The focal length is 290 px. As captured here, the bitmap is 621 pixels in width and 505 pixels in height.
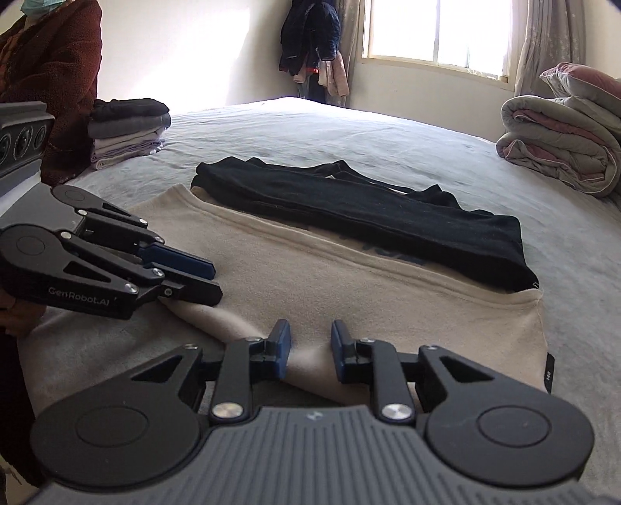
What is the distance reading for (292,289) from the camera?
165 mm

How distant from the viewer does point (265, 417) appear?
55 millimetres

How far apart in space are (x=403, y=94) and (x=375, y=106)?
0.986 feet

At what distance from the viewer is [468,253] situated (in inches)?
7.94

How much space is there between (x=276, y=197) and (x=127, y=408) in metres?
0.28

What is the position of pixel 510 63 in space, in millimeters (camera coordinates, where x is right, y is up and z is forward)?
(1635, 1596, 1534)

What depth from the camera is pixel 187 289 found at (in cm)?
16.7

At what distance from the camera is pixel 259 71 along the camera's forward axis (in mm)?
2203

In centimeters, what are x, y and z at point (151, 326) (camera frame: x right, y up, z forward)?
(-10.1, -4.3, 15.7)

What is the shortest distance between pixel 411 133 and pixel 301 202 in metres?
0.85

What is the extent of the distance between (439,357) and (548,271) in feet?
0.89

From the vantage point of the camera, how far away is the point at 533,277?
177 millimetres

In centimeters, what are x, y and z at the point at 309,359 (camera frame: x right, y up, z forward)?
(-0.1, -4.6, 12.5)

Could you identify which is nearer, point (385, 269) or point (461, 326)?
point (461, 326)

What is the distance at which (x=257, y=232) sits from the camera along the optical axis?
0.23m

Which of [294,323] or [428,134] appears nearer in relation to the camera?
[294,323]

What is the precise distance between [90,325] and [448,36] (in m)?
2.99

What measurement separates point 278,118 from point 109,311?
105.4cm

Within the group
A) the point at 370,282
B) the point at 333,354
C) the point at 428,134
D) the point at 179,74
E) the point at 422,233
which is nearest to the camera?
the point at 333,354

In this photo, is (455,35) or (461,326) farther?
(455,35)

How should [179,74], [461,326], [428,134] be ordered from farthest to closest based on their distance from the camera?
[179,74], [428,134], [461,326]

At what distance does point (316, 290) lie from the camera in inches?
6.43

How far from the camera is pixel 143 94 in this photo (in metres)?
1.47
